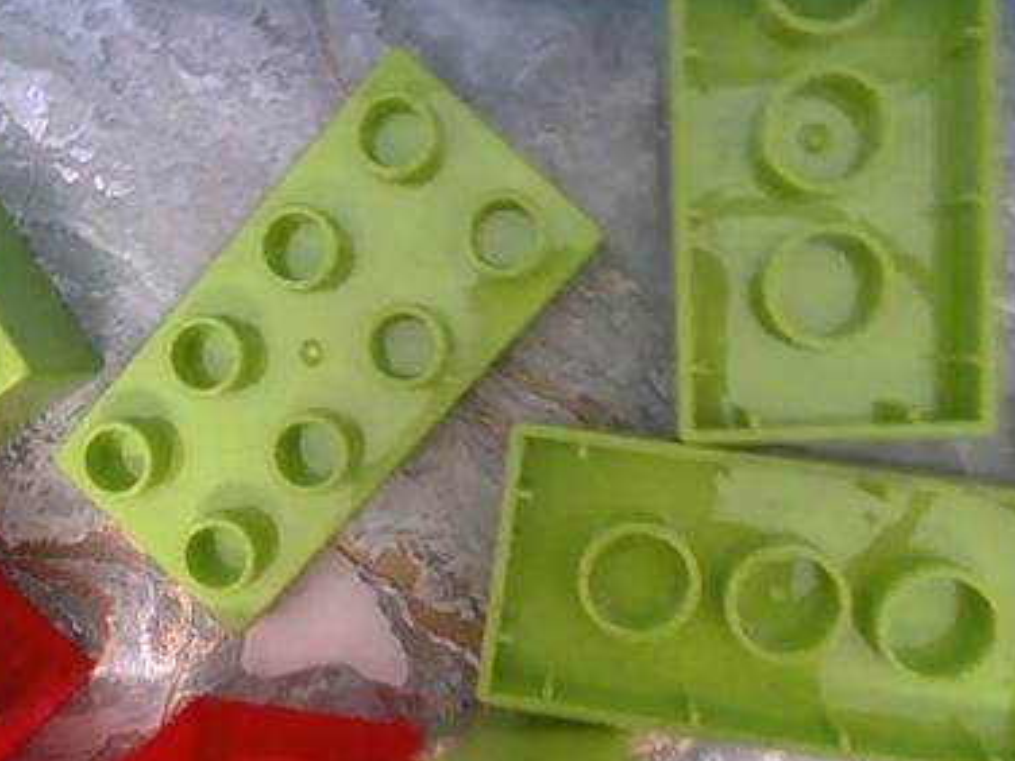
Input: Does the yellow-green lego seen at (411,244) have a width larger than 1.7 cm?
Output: yes
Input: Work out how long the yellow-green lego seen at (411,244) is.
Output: 6.3 cm
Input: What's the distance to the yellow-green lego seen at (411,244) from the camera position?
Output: 11.7 cm
